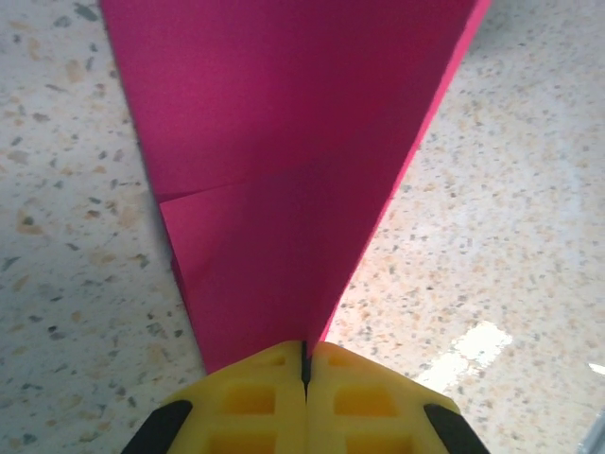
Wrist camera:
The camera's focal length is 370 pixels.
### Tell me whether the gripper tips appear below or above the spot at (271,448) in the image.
Above

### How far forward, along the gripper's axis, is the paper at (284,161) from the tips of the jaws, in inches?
1.7

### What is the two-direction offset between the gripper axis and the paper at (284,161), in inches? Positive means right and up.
-0.3, 1.5

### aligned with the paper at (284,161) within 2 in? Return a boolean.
True

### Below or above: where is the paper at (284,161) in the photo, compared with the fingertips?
Above

